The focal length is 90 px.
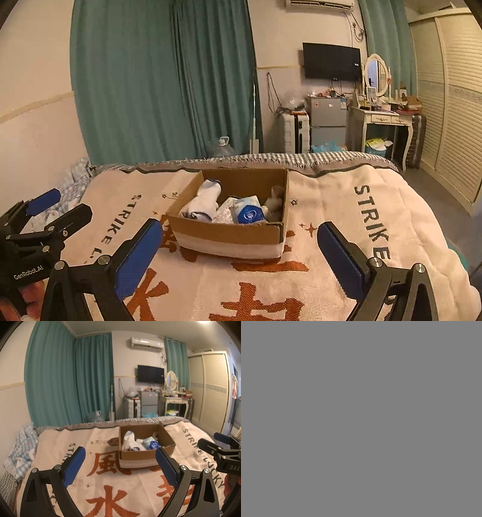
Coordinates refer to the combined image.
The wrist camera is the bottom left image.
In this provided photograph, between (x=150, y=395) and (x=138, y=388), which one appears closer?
(x=150, y=395)

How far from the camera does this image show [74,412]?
184.2cm

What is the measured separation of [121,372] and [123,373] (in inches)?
2.10

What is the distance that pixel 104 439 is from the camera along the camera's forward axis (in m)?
0.535

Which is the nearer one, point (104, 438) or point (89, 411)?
point (104, 438)

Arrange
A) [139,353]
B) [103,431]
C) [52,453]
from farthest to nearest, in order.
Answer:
[139,353], [103,431], [52,453]

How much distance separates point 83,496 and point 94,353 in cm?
252.1

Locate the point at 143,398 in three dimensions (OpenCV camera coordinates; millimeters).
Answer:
(491, -500, 1846)

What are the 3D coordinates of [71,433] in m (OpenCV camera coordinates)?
(-0.334, 0.076, 0.584)

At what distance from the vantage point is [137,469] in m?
0.340

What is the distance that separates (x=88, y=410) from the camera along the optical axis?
225.4cm

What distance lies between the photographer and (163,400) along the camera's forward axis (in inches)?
77.82

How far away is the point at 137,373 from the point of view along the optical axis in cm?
194.5

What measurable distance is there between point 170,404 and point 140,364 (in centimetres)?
126.2

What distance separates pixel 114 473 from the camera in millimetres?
329

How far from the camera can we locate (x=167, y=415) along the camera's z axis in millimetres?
2026

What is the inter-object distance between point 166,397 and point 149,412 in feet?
1.803
